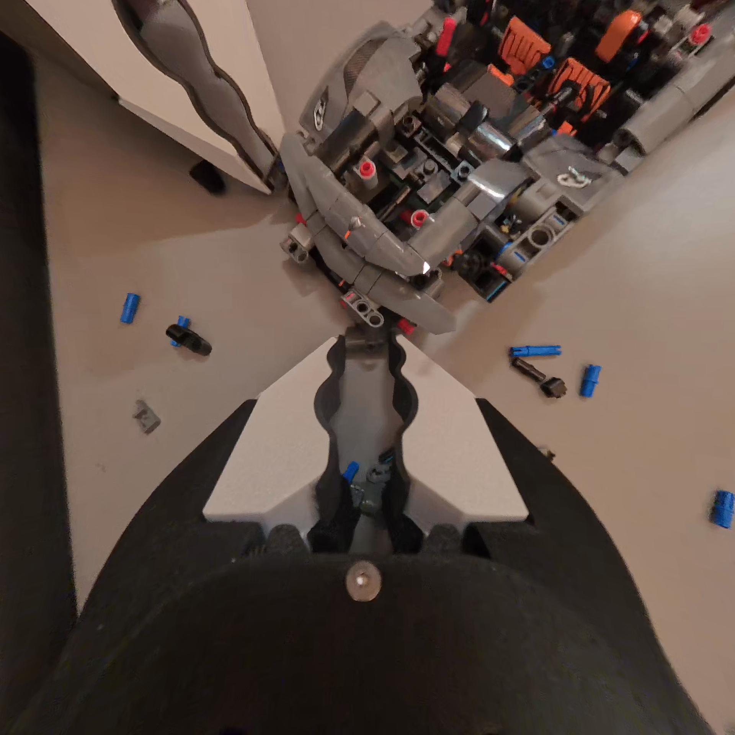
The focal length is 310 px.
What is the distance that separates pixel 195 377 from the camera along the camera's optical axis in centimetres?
15.9

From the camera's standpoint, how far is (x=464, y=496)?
0.218 feet

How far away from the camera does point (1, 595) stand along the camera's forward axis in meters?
0.13

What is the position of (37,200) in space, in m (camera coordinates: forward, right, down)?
(0.175, -0.187, -0.094)

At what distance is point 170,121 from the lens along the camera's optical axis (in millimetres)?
131

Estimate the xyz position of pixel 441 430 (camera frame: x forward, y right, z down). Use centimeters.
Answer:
(8.3, 2.0, 1.7)

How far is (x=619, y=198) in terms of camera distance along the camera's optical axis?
6.53 inches

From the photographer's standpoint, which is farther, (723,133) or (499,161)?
(723,133)

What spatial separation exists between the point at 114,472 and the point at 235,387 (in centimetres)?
7.1

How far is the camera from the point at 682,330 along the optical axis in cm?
15.4

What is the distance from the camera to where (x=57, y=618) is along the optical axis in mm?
136

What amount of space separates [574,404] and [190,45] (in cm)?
30.5

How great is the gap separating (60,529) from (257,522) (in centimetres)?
15.5

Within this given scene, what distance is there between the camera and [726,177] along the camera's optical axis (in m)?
0.17

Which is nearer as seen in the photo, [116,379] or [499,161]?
[499,161]

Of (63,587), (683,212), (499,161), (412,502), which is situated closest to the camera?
(412,502)

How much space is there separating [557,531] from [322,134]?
6.15 inches

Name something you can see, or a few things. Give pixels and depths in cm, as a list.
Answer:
- grey two-hole beam (364, 304): 13.5 cm
